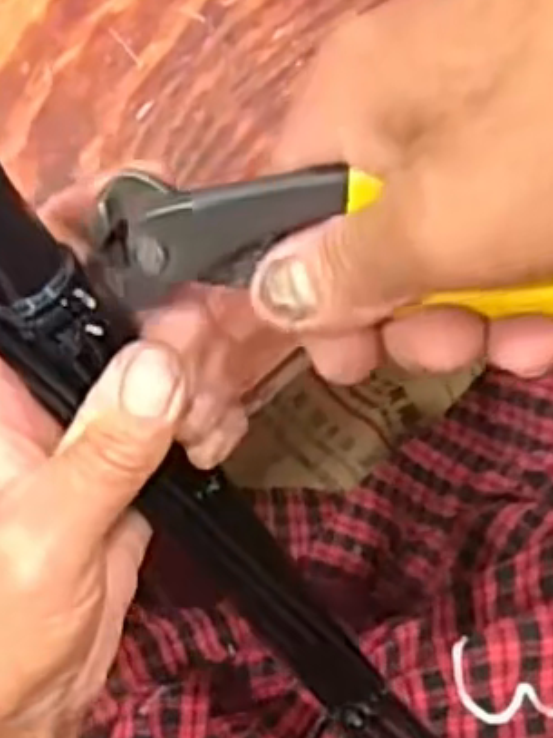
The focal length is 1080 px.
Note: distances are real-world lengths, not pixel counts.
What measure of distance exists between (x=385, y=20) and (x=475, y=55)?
2.6 centimetres

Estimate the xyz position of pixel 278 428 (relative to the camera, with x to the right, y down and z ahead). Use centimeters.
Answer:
(0.1, 6.4, 112.7)

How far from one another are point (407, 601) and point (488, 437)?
10.7cm

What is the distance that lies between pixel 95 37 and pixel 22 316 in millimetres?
191

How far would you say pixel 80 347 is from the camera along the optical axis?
0.260 m

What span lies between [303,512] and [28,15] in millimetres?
447

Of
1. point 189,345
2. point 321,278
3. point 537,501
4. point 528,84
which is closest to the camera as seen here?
point 528,84

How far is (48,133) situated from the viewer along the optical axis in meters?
0.398

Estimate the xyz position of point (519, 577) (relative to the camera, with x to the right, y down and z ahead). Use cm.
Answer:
(11.7, 10.2, 52.8)

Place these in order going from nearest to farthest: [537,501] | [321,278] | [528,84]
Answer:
[528,84] < [321,278] < [537,501]

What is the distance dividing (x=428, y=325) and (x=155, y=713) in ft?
1.012

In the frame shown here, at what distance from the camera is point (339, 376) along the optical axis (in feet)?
0.865

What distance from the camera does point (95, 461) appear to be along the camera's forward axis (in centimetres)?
25.4

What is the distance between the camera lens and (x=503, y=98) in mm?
192

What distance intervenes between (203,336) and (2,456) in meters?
0.060

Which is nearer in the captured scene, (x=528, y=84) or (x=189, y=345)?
(x=528, y=84)

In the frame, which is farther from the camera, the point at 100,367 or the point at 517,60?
the point at 100,367

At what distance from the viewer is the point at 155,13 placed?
0.408 m

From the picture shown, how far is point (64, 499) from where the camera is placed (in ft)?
0.817

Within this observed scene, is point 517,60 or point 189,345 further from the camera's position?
point 189,345

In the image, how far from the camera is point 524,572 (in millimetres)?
529

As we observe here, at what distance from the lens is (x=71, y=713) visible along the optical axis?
0.289m

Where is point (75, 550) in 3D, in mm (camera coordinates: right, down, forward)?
(-47, 43, 248)
